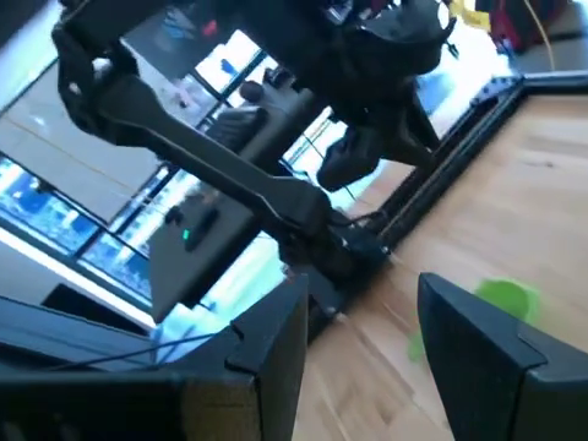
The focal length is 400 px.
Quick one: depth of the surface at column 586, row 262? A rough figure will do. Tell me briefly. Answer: It's 0.3 m away.
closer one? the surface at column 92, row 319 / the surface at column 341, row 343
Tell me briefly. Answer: The surface at column 341, row 343.
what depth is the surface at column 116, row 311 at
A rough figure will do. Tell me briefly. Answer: I'd say 3.4 m.
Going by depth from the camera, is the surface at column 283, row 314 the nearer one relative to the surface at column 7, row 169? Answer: Yes
